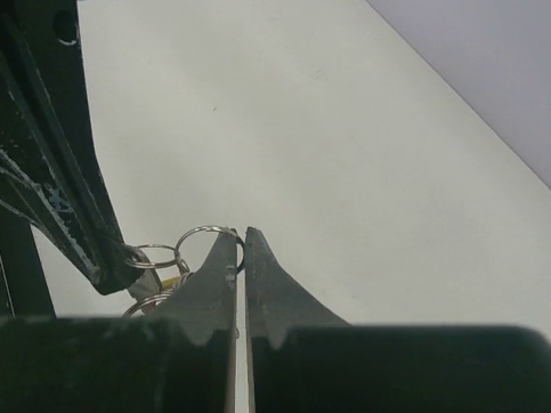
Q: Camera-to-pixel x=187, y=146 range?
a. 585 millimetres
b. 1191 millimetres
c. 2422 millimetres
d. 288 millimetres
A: a.
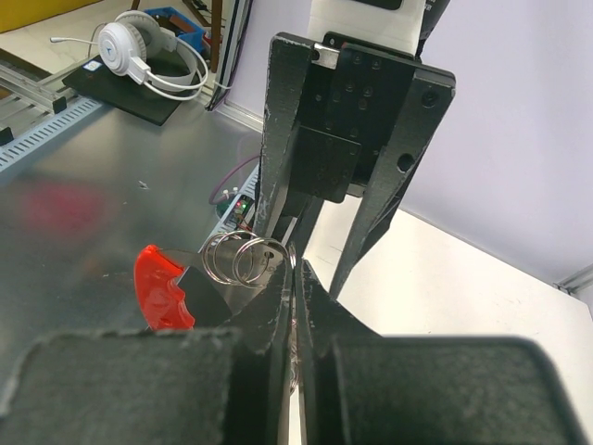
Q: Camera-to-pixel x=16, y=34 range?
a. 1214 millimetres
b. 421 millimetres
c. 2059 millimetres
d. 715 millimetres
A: c.
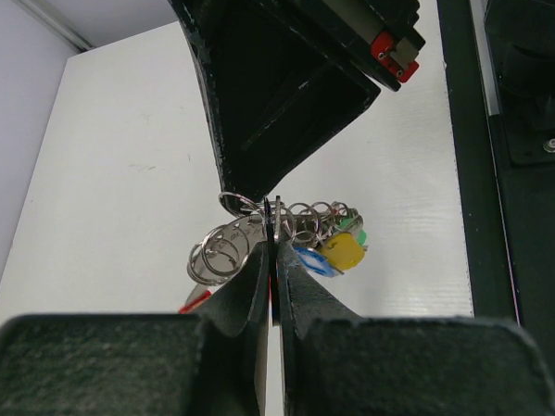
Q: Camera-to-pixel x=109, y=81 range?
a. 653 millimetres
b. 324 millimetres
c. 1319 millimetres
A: a.
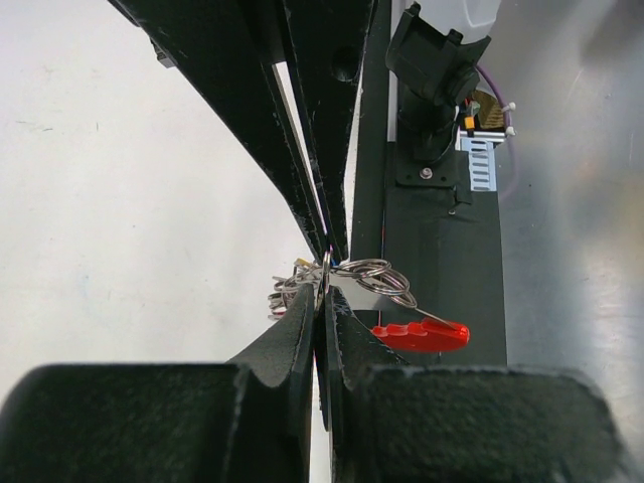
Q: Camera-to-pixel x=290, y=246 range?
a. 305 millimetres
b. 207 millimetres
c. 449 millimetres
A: c.
